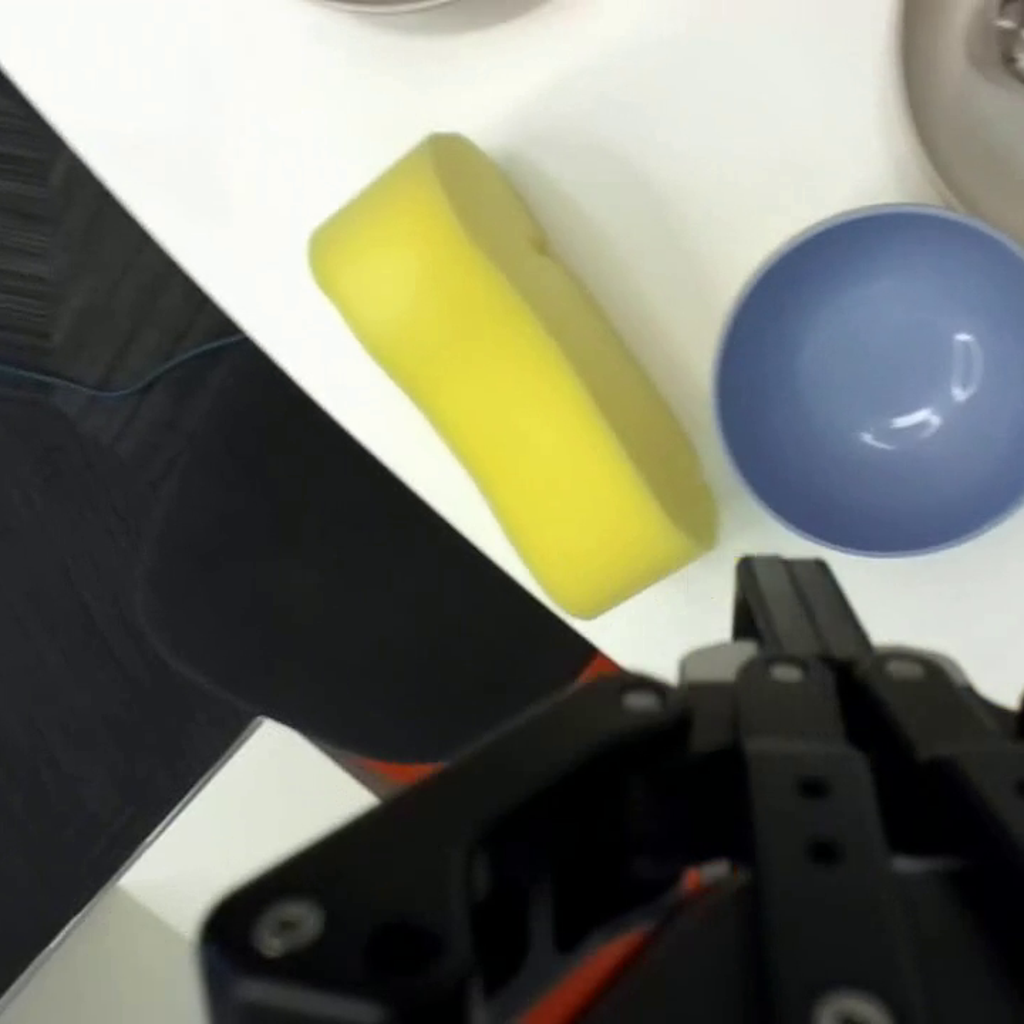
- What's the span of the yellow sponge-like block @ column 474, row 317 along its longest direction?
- 20.7 cm
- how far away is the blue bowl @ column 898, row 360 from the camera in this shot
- 50.1 cm
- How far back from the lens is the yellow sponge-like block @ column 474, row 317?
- 43.3 cm
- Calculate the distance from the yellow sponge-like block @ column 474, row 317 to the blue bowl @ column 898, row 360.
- 20.7 cm
